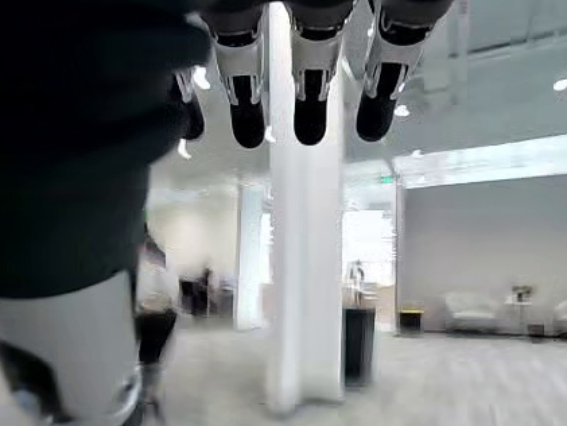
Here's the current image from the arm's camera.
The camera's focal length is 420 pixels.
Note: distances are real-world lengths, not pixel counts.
From point x=195, y=31, how far is point x=88, y=204? -> Around 2.9 centimeters, point to point.
depth from camera for point x=195, y=31 -> It's 6.5 centimeters away.
Camera distance of point x=57, y=376? -> Somewhere near 7.6 centimeters.
How far is point x=51, y=175 from me, looking through this camera? -> It's 5.8 centimeters away.
Along the viewing direction, how far away is point x=88, y=204? -> Estimated at 6.2 centimeters.
Find the distance between point x=84, y=384 and the camera. -> Close to 8.0 centimeters.
Check whether the distance from the camera to point x=0, y=348 is below 4.2 centimeters. -> Nope.
Give the depth of point x=76, y=229 relative to the camera. -> Close to 6.2 centimeters.
